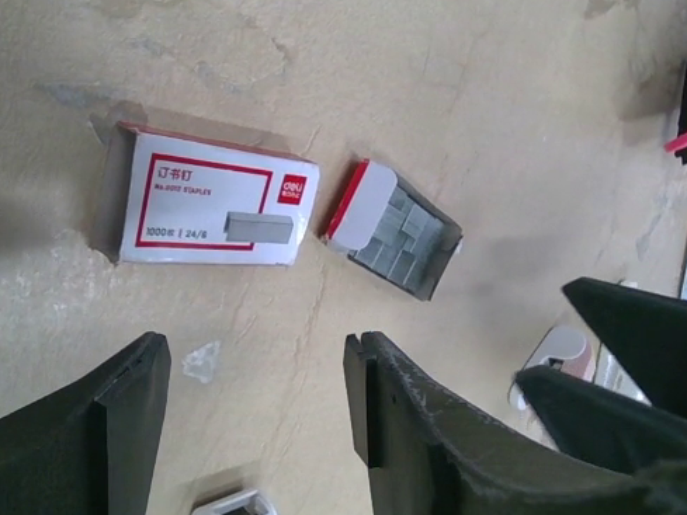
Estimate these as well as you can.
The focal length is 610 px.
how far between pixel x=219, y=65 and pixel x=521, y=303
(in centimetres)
Straight-line distance, pixel x=219, y=65 to pixel x=521, y=303: 27 centimetres.
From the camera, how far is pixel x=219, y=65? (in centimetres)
The camera sees pixel x=219, y=65 at a depth of 18 centimetres.
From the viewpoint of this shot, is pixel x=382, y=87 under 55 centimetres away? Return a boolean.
true
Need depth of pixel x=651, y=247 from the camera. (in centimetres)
Along the camera's viewing axis, pixel x=651, y=247 is 53 centimetres out.
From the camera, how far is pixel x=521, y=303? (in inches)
From where the picture was taken, pixel x=521, y=303 is about 15 inches away.
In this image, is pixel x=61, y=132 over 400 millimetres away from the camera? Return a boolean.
false
